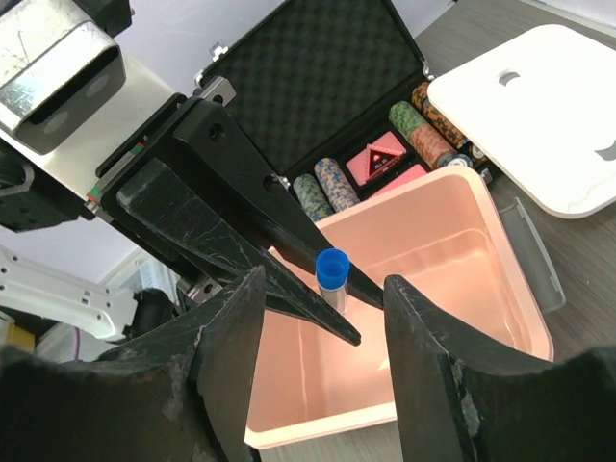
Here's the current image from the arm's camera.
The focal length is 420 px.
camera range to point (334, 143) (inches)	26.6
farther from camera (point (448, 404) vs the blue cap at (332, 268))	blue cap at (332, 268)
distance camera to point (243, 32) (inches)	27.9
